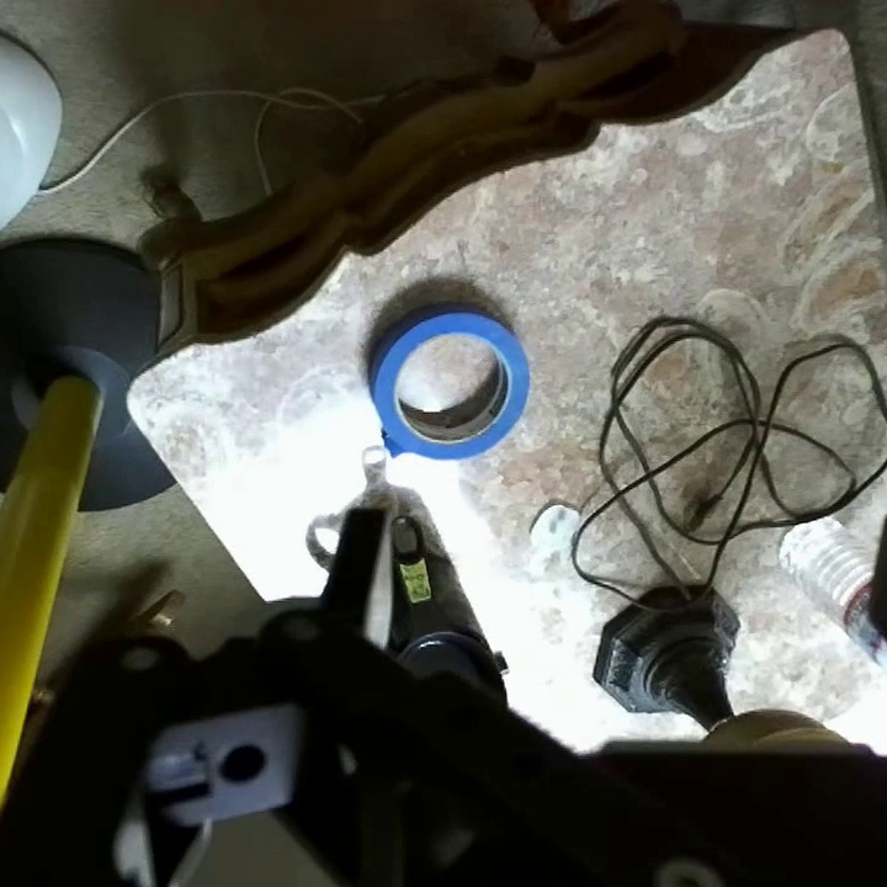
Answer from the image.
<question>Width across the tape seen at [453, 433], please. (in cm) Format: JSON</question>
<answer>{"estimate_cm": 10.8}</answer>
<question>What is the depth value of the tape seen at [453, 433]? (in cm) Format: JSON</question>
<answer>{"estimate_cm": 63.3}</answer>
